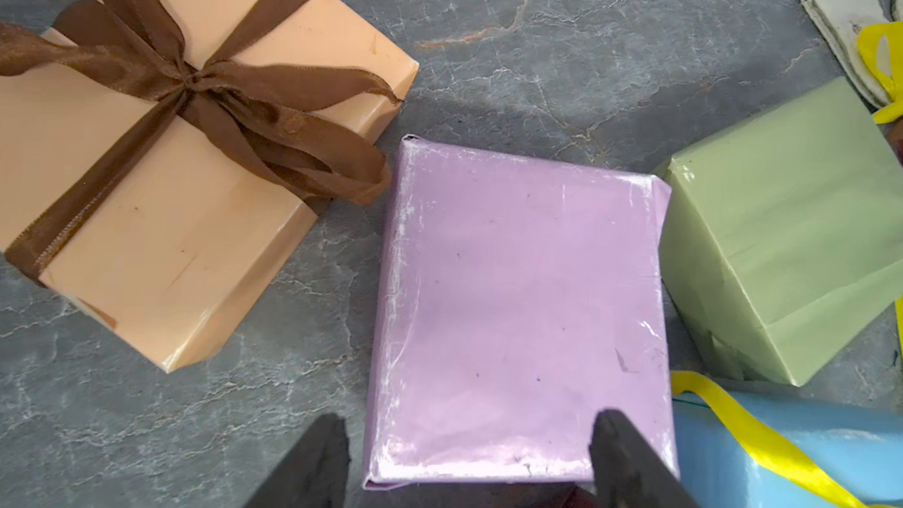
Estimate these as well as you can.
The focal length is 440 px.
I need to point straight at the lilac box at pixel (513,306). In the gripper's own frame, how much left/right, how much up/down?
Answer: Move the gripper 2.3cm right and 3.8cm down.
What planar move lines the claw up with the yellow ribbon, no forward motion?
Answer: Approximately 14.7cm right and 9.9cm down.
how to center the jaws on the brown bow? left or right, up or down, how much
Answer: Roughly 11.5cm left and 4.4cm up.
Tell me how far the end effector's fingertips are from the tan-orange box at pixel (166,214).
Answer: Approximately 15.4cm.
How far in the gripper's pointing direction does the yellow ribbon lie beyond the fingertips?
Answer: I'd say 6.2cm.
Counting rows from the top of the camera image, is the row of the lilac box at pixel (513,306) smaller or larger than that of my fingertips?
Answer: The row number is smaller for the lilac box at pixel (513,306).
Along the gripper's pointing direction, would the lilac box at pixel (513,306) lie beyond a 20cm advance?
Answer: Nope
